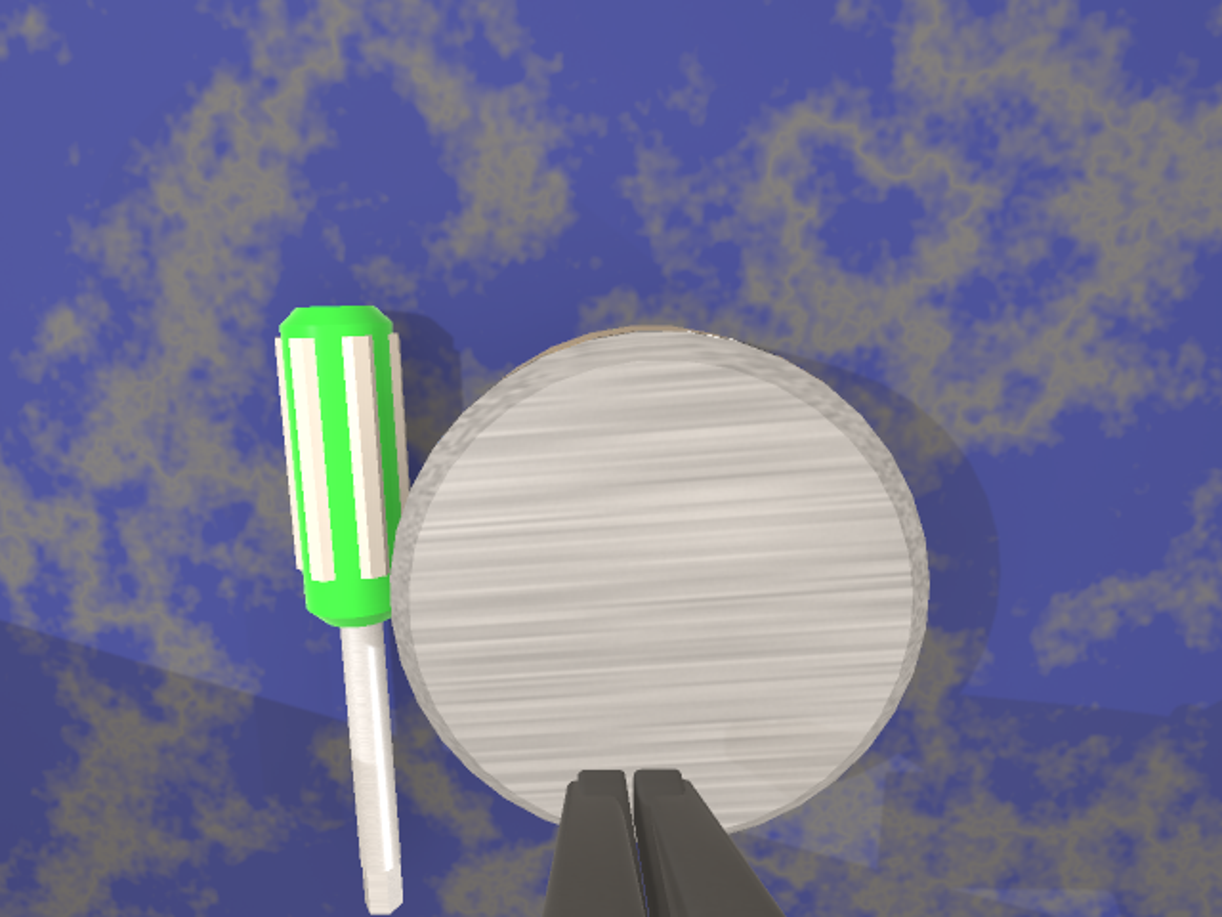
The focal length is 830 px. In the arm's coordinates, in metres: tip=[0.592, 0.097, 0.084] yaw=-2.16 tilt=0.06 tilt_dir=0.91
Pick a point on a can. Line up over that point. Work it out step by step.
Can: pixel (659, 575)
Spot straight below the gripper: (622, 688)
Offset right in the image ≈ 0.006 m
Offset up in the image ≈ 0.018 m
Image right, in the arm's axes = (cos(yaw), sin(yaw)) = (cos(-2.16), sin(-2.16)) = (-0.556, -0.831)
Image up, in the arm's axes = (-sin(yaw), cos(yaw)) = (0.831, -0.556)
Move = offset right × image right + offset up × image up = 0.006 × (-0.556, -0.831) + 0.018 × (0.831, -0.556) = (0.012, -0.015) m
Goal = tip + move = (0.592, 0.097) + (0.012, -0.015) = (0.604, 0.082) m
Distance to move = √(0.012² + (-0.015)²) = 0.019 m
Lined up before the move (within 0.02 m)? 0.019 < 0.02, so yes
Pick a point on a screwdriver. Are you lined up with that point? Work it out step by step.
Screwdriver: pixel (352, 533)
Spot straight below the gripper: (622, 688)
Offset right in the image ≈ -0.046 m
Offset up in the image ≈ 0.020 m
Image right, in the arm's axes = (cos(yaw), sin(yaw)) = (cos(-2.16), sin(-2.16)) = (-0.556, -0.831)
Image up, in the arm's axes = (-sin(yaw), cos(yaw)) = (0.831, -0.556)
Move = offset right × image right + offset up × image up = -0.046 × (-0.556, -0.831) + 0.020 × (0.831, -0.556) = (0.042, 0.027) m
Goal = tip + move = (0.592, 0.097) + (0.042, 0.027) = (0.634, 0.124) m
Distance to move = √(0.042² + 0.027²) = 0.050 m
Lined up (within 0.02 m)? 0.050 ≥ 0.02, so no
